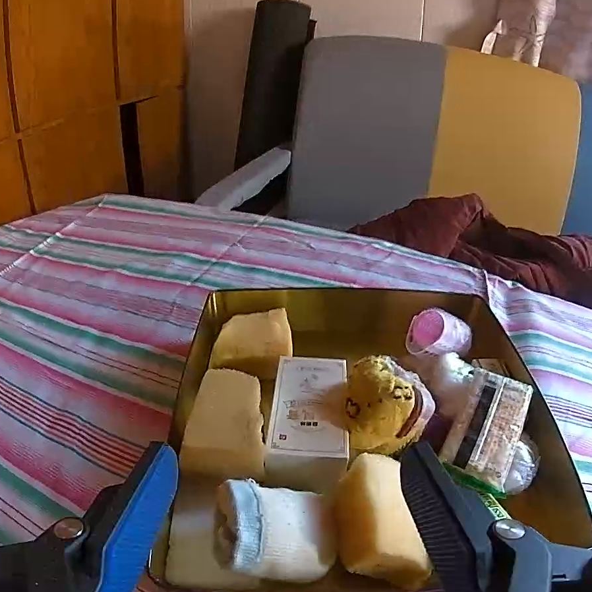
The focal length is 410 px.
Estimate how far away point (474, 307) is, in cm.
37.8
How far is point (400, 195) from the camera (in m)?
0.972
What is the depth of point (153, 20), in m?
0.932
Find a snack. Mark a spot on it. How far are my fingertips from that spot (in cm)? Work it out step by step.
Where the fingertips would meet: at (286, 444), depth ≈ 13.1 cm
Snack: at (250, 343), depth ≈ 35.2 cm
Ahead = object depth − fingertip depth = 35.2 − 13.1 = 22.1 cm
Right of the fingertips ≈ -3.1 cm
Down from the fingertips ≈ -3.1 cm
Total distance = √(ahead² + right² + down²) = √(22.1² + (-3.1)² + (-3.1)²) = 22.5 cm
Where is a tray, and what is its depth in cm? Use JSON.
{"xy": [335, 322], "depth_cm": 40.4}
